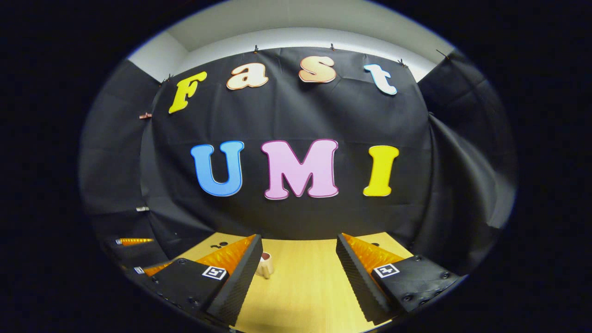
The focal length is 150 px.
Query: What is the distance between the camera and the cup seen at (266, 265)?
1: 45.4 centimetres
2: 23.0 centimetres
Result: 1
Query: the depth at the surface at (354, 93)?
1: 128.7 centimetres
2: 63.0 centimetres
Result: 2
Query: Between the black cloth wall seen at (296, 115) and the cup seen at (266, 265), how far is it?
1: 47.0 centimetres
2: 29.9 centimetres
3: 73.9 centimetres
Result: 3
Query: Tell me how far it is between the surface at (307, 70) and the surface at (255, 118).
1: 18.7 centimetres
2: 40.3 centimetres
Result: 2
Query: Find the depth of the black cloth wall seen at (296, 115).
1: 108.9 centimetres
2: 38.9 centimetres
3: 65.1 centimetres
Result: 3
